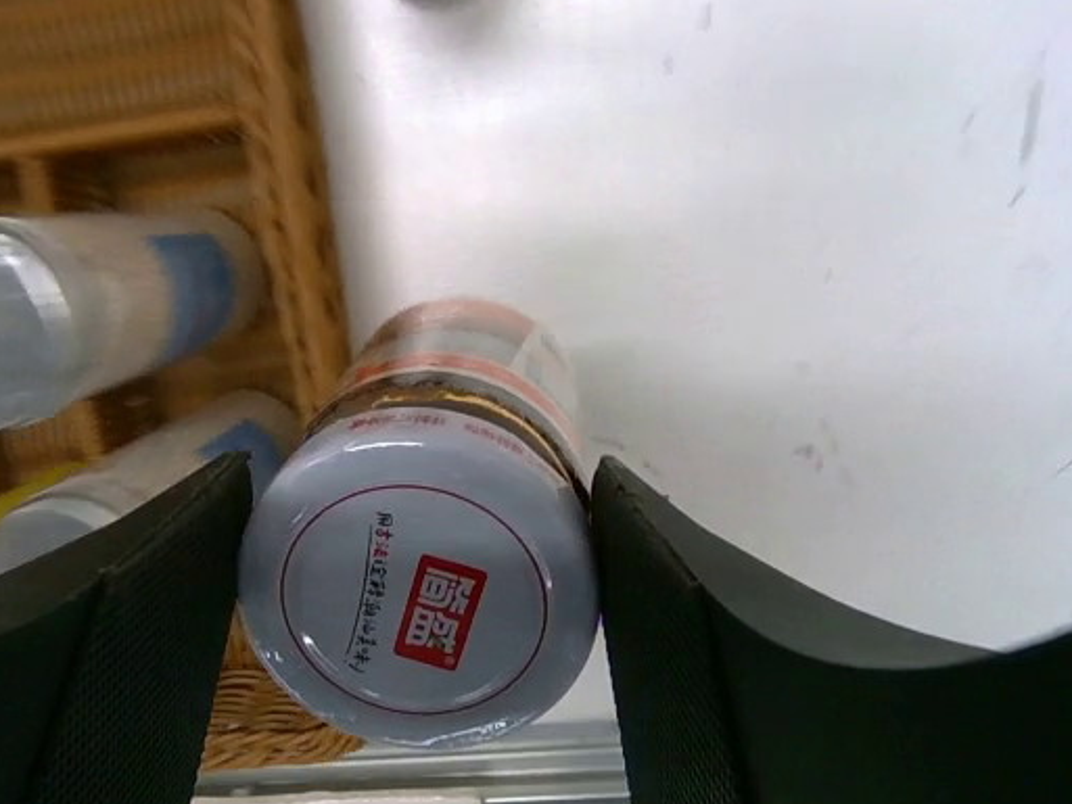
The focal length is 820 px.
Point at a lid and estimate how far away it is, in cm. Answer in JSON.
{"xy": [416, 596], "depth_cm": 12.9}
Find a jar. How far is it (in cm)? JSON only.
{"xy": [7, 320], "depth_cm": 22.0}
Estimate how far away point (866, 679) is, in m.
0.050
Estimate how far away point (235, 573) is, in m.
0.135
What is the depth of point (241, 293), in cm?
33.1
